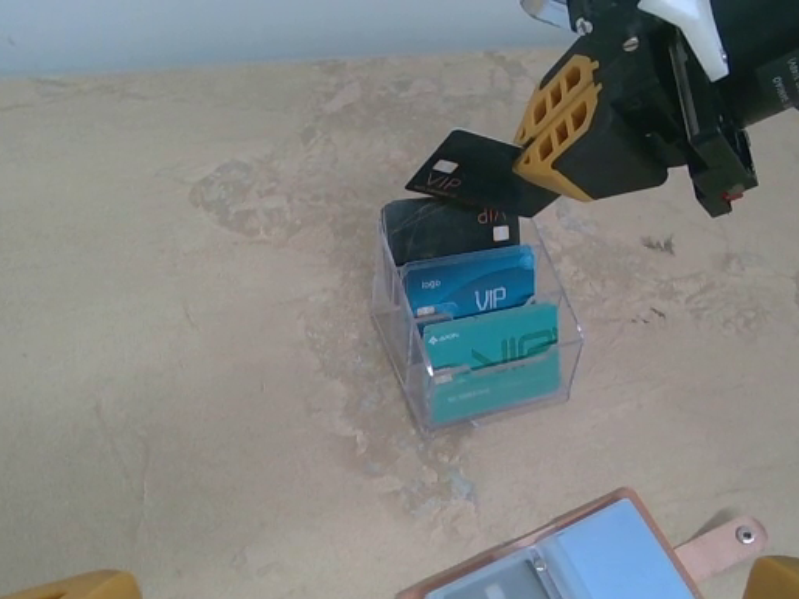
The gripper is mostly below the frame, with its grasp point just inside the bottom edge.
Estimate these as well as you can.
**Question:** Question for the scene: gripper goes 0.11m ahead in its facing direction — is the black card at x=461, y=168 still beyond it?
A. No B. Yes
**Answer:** B

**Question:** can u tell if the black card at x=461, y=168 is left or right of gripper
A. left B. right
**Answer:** B

